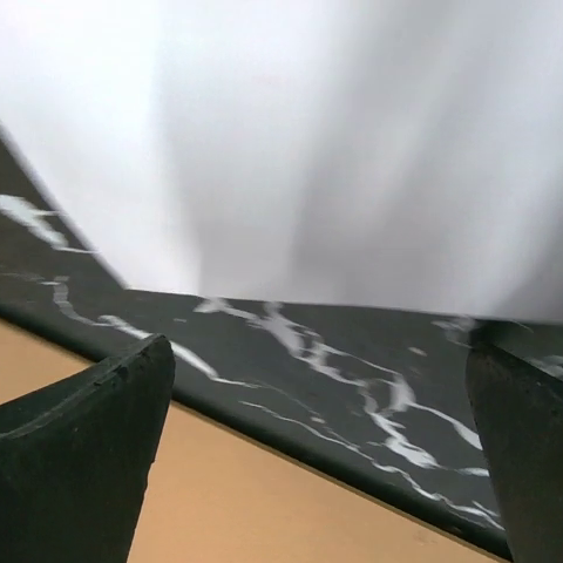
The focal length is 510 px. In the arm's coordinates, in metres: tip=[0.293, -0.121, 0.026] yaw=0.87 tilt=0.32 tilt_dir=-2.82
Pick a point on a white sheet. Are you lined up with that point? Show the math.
White sheet: pixel (427, 141)
Spot straight below the gripper: (331, 317)
Error right in the image ≈ 0.023 m
Error up in the image ≈ 0.063 m
Image right, in the arm's axes = (cos(yaw), sin(yaw)) = (cos(0.87), sin(0.87)) = (0.645, 0.764)
Image up, in the arm's axes = (-sin(yaw), cos(yaw)) = (-0.764, 0.645)
Move = error right * image right + error up * image up = 0.023 * (0.645, 0.764) + 0.063 * (-0.764, 0.645) = (-0.033, 0.058) m
New position = tip + move = (0.293, -0.121) + (-0.033, 0.058) = (0.260, -0.063) m
Length of the move = sqrt((-0.033)^2 + 0.058^2) = 0.067 m
Lined up (within 0.02 m)? 0.067 >= 0.02, so no
